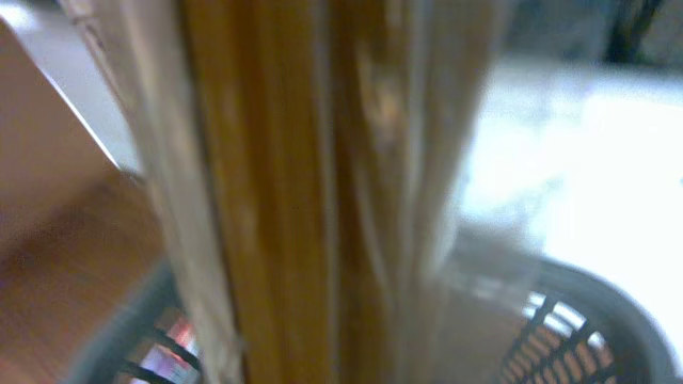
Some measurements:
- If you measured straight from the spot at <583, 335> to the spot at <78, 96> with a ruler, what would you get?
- They're about 89.4 centimeters apart.
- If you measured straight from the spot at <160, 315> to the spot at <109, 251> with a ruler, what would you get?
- They're about 47.9 centimeters apart.
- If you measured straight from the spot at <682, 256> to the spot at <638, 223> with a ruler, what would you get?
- They're about 6.0 centimeters apart.
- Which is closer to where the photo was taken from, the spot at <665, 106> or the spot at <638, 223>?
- The spot at <665, 106> is closer to the camera.
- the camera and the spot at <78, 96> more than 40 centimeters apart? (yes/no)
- yes
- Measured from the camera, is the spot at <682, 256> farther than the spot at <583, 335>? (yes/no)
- yes
